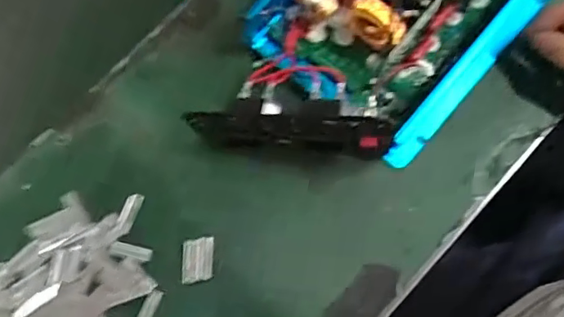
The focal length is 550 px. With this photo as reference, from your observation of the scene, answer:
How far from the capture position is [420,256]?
403mm

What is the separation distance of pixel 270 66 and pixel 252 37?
1.09 inches

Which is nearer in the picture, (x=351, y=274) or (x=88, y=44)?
(x=351, y=274)

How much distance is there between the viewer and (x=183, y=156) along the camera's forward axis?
1.345 feet

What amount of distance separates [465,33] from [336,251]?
0.620ft

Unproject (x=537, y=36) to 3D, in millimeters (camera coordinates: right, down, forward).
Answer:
(177, -85, 384)

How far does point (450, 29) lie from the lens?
1.344 feet

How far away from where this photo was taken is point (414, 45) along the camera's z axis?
396 millimetres

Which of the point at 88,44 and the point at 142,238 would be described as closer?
the point at 142,238

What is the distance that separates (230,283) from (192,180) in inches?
3.16

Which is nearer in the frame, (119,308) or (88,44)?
(119,308)

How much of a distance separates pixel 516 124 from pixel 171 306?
288mm

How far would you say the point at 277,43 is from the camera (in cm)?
43.3

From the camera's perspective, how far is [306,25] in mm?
413

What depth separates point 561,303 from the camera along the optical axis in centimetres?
47.3

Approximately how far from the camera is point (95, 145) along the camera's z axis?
0.41 m

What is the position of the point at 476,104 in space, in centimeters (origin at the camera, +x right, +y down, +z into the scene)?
(14.8, -4.1, 42.2)

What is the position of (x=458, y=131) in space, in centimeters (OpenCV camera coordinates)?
(13.4, -2.0, 42.0)

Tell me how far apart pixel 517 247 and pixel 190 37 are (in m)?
0.36

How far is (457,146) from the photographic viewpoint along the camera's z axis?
41.7 centimetres

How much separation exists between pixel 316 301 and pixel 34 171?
0.764ft
